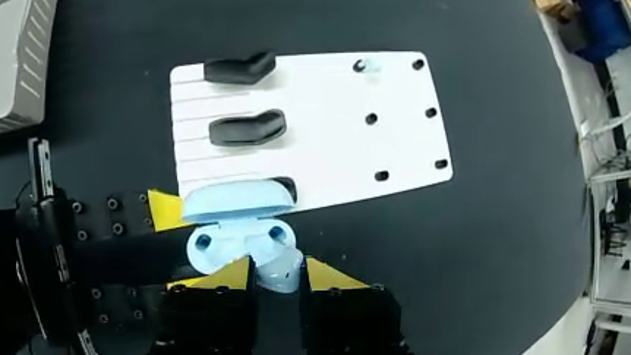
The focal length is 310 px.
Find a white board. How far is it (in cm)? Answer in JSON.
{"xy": [334, 154], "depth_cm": 30.6}
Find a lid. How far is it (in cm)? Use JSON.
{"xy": [246, 198], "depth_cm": 12.6}
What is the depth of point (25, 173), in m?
0.264
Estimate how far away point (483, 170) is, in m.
0.338
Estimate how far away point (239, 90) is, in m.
0.306
